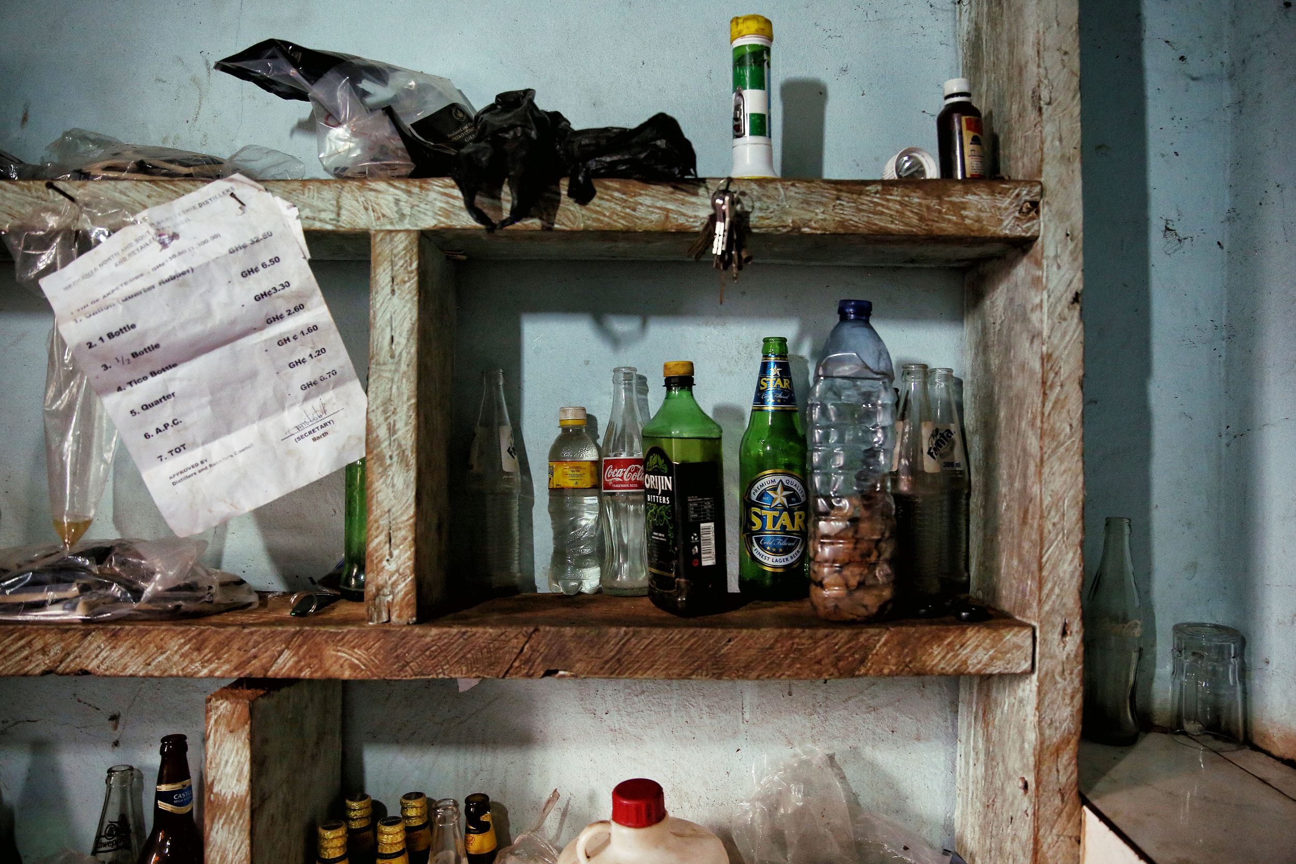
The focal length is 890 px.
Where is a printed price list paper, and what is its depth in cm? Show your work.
Pixel: (214, 353)
Edges: (152, 208), (276, 497)
Size in pixels = sqrt((276 - 152)^2 + (497 - 208)^2) = 314 px
Real size: about 29.7 cm
Depth = focal length * real size / size in pixels = 890 * 29.7 / 314 = 84.2 cm
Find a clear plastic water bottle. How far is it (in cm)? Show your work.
Pixel: (853, 471)
Edges: (850, 619), (853, 301)
Size in pixels = sqrt((853 - 850)^2 + (619 - 301)^2) = 318 px
Real size: about 31.6 cm
Depth = focal length * real size / size in pixels = 890 * 31.6 / 318 = 88.4 cm
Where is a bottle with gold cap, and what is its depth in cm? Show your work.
Pixel: (686, 503)
Edges: (678, 360), (691, 614)
Size in pixels = sqrt((691 - 678)^2 + (614 - 360)^2) = 254 px
Real size: about 25.1 cm
Depth = focal length * real size / size in pixels = 890 * 25.1 / 254 = 87.9 cm
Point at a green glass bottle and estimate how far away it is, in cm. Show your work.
Pixel: (774, 486)
Edges: (774, 336), (774, 597)
Size in pixels = 597 - 336 = 261 px
Real size: about 27.5 cm
Depth = focal length * real size / size in pixels = 890 * 27.5 / 261 = 93.8 cm
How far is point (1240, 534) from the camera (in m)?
1.01
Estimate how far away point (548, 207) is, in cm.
83.7
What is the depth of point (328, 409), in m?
0.86
